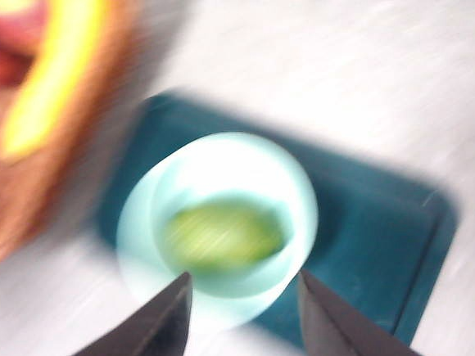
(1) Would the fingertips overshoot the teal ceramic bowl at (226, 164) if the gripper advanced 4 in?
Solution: no
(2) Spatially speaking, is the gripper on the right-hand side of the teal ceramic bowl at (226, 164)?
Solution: yes
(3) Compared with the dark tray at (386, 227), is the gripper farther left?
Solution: yes
